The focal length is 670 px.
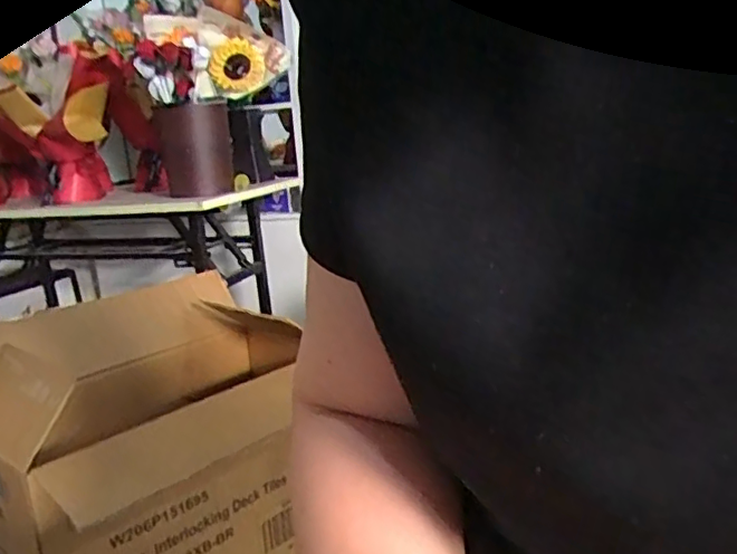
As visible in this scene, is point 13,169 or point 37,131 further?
point 13,169

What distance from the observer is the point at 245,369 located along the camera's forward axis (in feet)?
5.65

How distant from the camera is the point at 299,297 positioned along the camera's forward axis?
7.396ft

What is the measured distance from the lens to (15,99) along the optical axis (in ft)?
6.22

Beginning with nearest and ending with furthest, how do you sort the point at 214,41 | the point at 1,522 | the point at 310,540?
the point at 310,540
the point at 1,522
the point at 214,41

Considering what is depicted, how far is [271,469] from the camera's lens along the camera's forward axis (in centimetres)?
134.0

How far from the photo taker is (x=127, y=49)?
202.9 cm

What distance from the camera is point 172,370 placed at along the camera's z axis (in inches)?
58.82

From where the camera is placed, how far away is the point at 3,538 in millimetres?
1072

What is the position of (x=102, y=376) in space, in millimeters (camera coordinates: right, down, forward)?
(-515, 193, 1289)

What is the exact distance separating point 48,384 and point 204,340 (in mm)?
510

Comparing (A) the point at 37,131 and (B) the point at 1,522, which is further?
(A) the point at 37,131

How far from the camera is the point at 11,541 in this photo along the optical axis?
3.508 feet

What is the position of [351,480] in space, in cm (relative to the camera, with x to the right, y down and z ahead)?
(-0.8, 9.8, 32.2)

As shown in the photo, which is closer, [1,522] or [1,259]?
[1,522]

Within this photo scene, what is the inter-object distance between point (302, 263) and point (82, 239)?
76.2 centimetres

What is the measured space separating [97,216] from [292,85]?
861 millimetres

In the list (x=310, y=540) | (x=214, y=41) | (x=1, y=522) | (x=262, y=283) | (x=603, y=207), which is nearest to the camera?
(x=603, y=207)

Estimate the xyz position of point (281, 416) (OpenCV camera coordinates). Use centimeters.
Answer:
(-15.3, 24.6, 117.7)

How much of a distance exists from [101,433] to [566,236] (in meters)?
1.24

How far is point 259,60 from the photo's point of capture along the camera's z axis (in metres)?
1.78

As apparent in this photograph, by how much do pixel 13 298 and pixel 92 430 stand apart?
4.681 ft

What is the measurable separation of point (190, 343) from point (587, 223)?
146.2 centimetres
